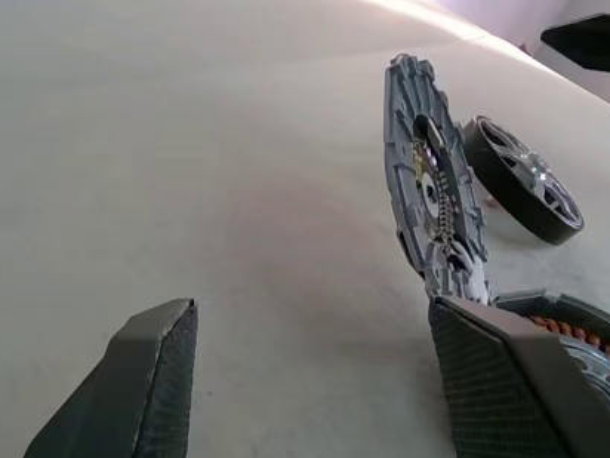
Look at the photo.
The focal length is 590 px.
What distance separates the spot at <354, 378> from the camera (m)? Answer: 0.195 meters
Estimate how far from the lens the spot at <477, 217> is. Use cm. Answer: 23.7 centimeters
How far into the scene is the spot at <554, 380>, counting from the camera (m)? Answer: 0.071 meters
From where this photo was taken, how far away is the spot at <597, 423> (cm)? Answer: 6.5 centimeters
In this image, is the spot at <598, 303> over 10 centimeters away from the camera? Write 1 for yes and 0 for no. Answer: 1
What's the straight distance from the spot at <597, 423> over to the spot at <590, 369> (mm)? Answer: 162 millimeters
